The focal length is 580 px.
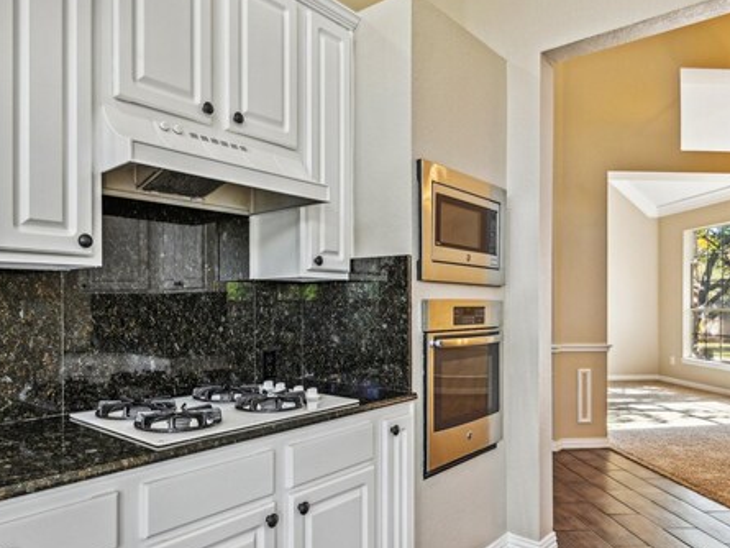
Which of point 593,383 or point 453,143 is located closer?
point 453,143

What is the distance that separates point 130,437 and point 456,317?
1.50 meters

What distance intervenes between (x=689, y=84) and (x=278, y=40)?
5.63 metres

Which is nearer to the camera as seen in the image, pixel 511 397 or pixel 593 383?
pixel 511 397

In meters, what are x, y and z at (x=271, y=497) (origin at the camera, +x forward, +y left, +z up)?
(1.68, 0.28, -0.67)

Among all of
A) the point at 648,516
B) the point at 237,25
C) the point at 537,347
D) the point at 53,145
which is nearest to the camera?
the point at 53,145

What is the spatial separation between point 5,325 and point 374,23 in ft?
5.98

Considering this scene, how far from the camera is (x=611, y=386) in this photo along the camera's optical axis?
9181 millimetres

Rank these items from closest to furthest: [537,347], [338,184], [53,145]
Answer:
[53,145], [338,184], [537,347]

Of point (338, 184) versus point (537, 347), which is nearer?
point (338, 184)

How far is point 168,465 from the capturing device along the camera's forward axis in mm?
1407

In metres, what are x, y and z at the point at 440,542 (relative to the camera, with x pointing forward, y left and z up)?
(2.47, -0.33, -1.16)

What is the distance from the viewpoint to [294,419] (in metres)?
1.76

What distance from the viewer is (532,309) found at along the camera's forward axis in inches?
114

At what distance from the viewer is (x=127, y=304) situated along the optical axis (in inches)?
80.3

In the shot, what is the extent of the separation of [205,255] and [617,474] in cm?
360

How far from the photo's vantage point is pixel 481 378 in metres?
2.74

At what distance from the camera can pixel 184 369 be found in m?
2.23

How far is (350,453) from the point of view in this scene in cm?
199

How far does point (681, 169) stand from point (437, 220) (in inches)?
185

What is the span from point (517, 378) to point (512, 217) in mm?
817

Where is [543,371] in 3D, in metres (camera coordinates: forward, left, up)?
(2.94, -0.90, -0.50)

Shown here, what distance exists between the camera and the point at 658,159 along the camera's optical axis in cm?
587
